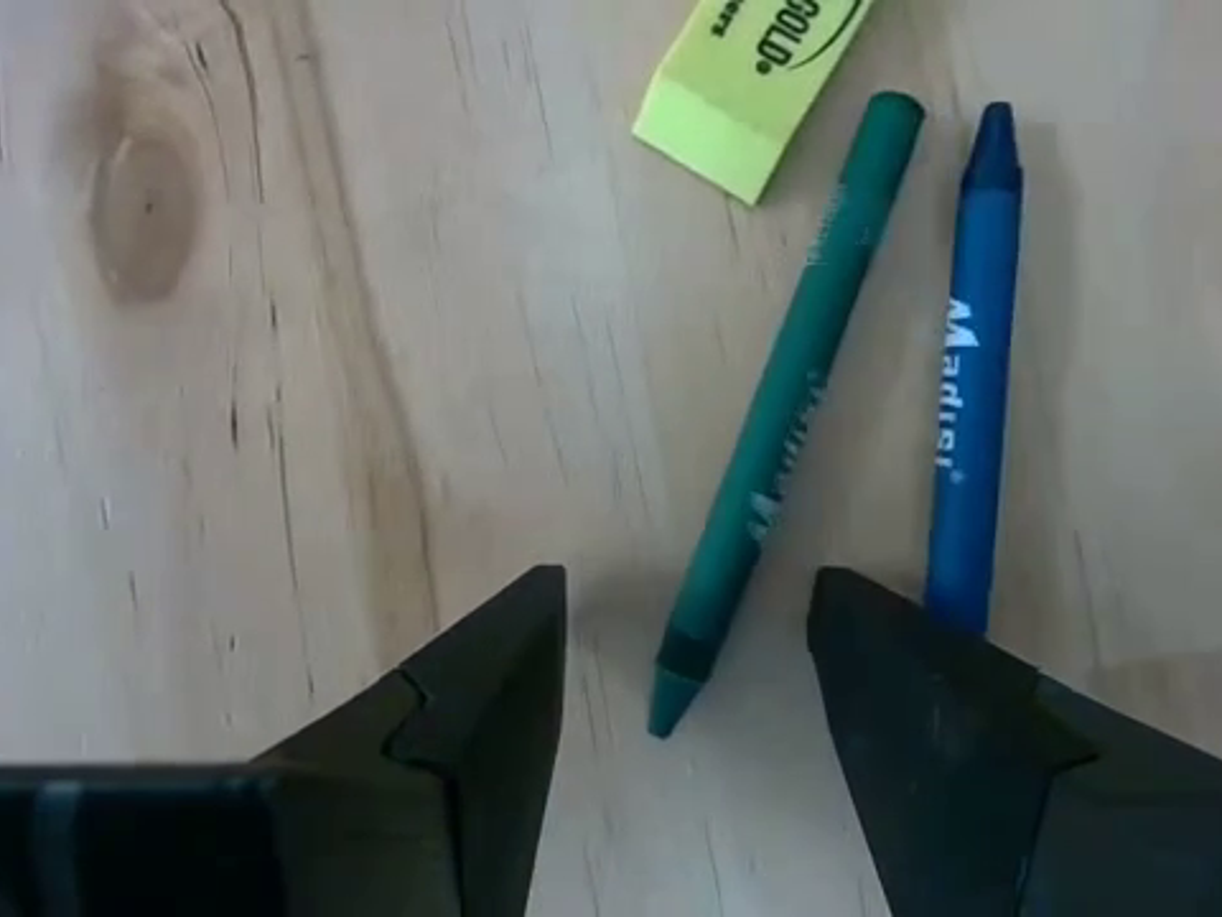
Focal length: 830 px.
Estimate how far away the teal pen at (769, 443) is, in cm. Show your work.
Real span: about 8.7 cm
Endpoints: (659, 734), (902, 96)
Apparent span = sqrt((902 - 659)^2 + (734 - 96)^2) = 683 px
Distance from the camera = focal length * real span / apparent span = 830 * 8.7 / 683 = 10.6 cm
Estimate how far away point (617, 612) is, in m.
0.11
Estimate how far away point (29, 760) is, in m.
0.12
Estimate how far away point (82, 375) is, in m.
0.12
